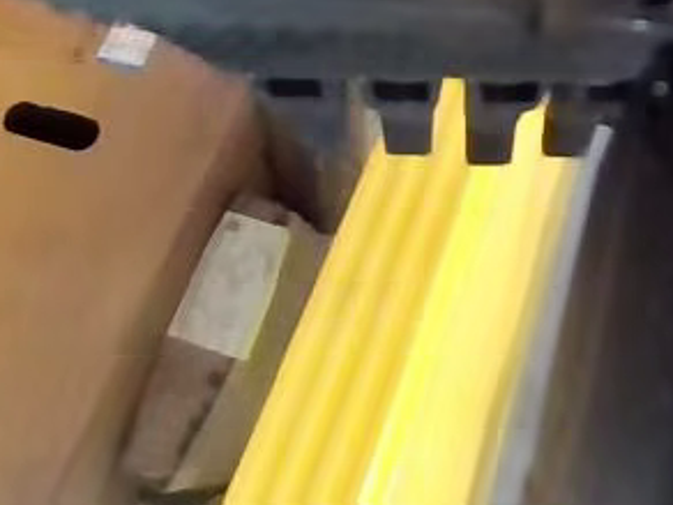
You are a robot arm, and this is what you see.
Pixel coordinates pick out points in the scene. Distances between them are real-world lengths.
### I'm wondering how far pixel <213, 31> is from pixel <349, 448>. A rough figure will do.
about 0.19 metres

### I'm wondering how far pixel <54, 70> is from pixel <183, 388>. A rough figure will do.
about 0.29 metres

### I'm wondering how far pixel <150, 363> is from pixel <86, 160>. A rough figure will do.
about 0.17 metres

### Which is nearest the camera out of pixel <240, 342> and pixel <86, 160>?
pixel <240, 342>

